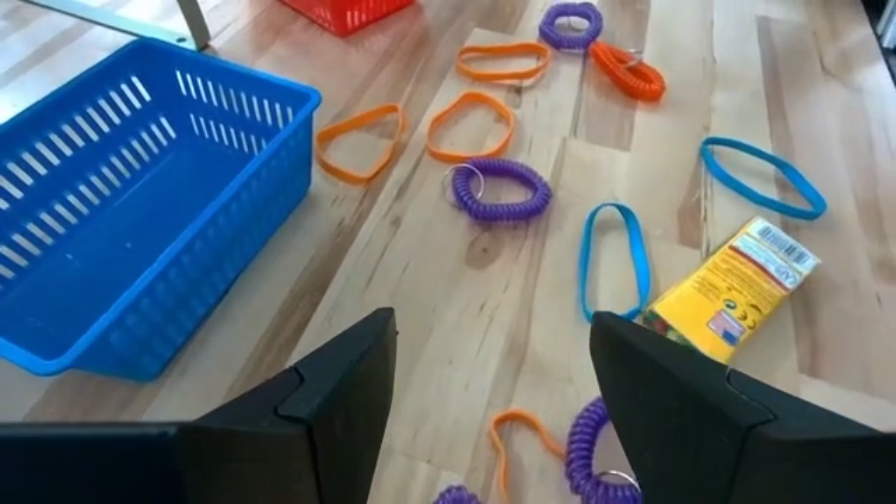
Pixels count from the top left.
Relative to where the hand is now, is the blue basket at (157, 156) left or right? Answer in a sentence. To bring the tool in line with the blue basket at (157, 156), nudge it left.
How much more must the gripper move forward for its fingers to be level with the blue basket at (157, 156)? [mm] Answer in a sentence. Counting only the direction the gripper points, the blue basket at (157, 156) is ahead of the jaw tips by 161 millimeters.
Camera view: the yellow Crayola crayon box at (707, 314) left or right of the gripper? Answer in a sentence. To line up with the yellow Crayola crayon box at (707, 314), the gripper must shift right.
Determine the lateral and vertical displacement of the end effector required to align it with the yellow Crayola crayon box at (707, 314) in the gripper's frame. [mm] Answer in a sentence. To line the gripper up with the yellow Crayola crayon box at (707, 314) in its own frame, it should move 106 millimeters to the right and 39 millimeters down.
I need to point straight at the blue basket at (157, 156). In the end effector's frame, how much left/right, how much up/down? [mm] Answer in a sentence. To line the gripper up with the blue basket at (157, 156) in its own frame, it should move 177 millimeters to the left and 21 millimeters up.
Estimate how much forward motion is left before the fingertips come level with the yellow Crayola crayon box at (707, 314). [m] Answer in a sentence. In the gripper's forward direction, the gap from the tips to the yellow Crayola crayon box at (707, 314) measures 0.087 meters.
